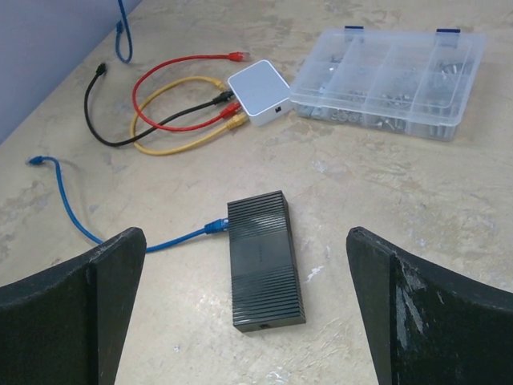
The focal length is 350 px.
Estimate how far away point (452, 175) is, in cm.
36.7
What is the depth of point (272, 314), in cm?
32.3
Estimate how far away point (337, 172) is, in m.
0.41
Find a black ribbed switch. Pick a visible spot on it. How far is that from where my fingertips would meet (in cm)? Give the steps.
Where the fingertips would meet: at (244, 259), depth ≈ 14.8 cm
Black ribbed switch: at (264, 280), depth ≈ 34.2 cm
Ahead = object depth − fingertip depth = 34.2 − 14.8 = 19.4 cm
Right of the fingertips ≈ 1.7 cm
Down from the fingertips ≈ 5.5 cm
Straight-line distance = √(ahead² + right² + down²) = √(19.4² + 1.7² + 5.5²) = 20.2 cm
